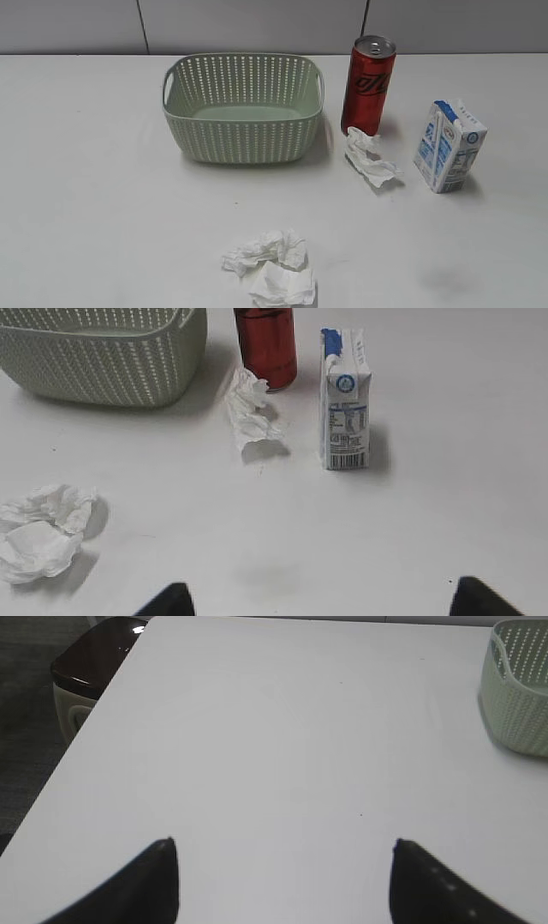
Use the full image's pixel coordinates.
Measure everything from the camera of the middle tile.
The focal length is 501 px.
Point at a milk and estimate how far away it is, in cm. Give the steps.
Pixel: (344, 401)
Opposite edges: (343, 470), (346, 330)
Size in pixels = sqrt((346 - 343)^2 + (470 - 330)^2) = 140 px
Physical size ≈ 11.9 cm
Depth = focal length * physical size / size in pixels = 501 * 11.9 / 140 = 42.6 cm
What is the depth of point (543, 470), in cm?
45.7
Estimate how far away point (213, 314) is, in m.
0.616
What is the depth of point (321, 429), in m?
0.440
